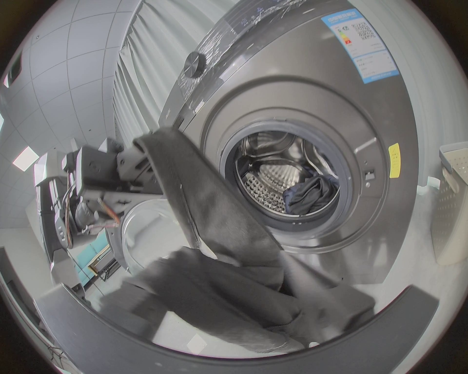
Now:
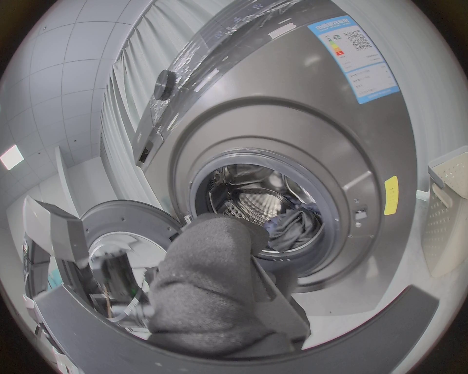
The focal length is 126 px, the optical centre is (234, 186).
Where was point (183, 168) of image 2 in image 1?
[214, 138]
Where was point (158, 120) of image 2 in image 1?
[190, 96]
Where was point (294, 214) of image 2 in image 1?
[313, 180]
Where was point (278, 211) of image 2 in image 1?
[296, 182]
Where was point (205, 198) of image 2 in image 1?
[233, 166]
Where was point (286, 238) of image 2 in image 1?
[305, 202]
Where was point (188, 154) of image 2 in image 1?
[219, 125]
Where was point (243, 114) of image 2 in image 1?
[270, 89]
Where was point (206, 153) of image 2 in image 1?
[236, 123]
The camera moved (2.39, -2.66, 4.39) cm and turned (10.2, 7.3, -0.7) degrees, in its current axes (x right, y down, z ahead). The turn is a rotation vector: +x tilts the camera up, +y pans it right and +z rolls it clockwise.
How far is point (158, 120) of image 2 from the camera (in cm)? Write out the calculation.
Same point in image 1: (190, 96)
Lens distortion: too large to triangulate
Depth ≈ 21.8 cm
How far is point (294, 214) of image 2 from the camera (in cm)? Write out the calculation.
Same point in image 1: (313, 180)
Lens distortion: too large to triangulate
Depth ≈ 30.0 cm
